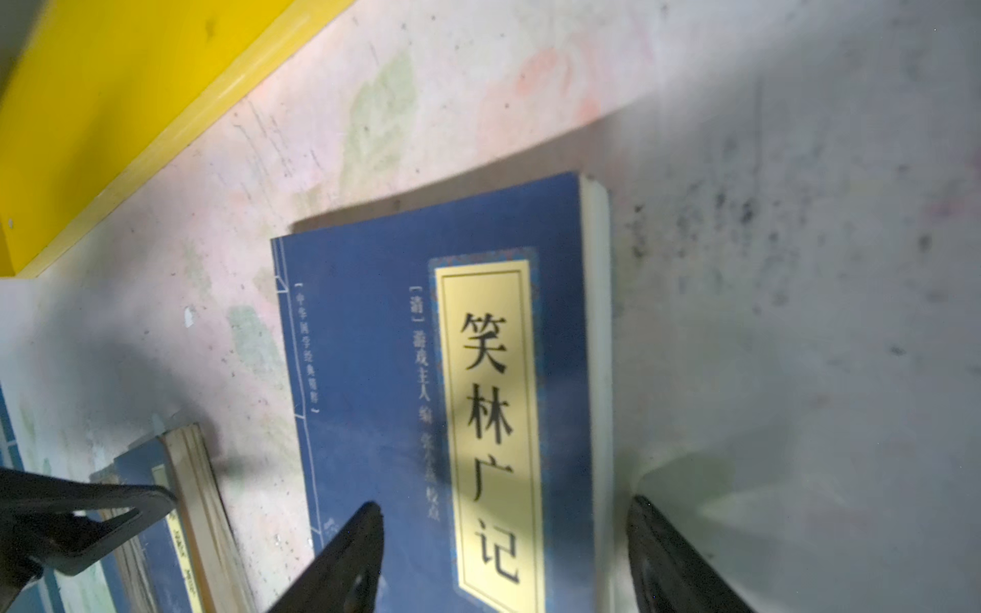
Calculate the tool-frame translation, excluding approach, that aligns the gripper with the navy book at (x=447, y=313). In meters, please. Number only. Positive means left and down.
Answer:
(0.012, -0.048)
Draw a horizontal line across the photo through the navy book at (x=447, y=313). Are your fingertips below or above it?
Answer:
below
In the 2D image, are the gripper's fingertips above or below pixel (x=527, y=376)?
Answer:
below
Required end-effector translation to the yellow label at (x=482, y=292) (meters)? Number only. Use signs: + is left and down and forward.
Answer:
(0.003, -0.055, 0.017)
